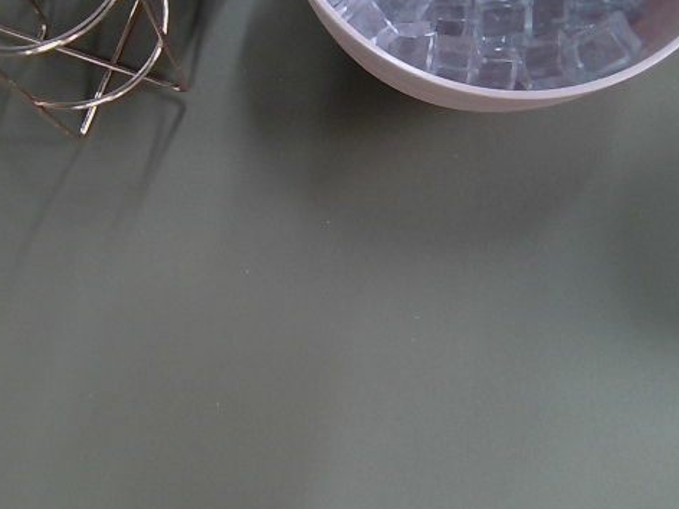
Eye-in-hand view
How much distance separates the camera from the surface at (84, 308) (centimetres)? 34.3 centimeters.
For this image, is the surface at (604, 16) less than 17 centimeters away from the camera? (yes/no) No.
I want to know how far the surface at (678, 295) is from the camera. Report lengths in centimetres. 35.6 centimeters.
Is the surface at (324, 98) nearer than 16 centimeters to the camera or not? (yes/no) No.
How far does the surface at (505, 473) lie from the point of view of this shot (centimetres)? 34.1 centimeters.
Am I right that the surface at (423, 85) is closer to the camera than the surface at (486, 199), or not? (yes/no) Yes.
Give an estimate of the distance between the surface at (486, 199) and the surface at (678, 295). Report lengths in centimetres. 11.1 centimeters.
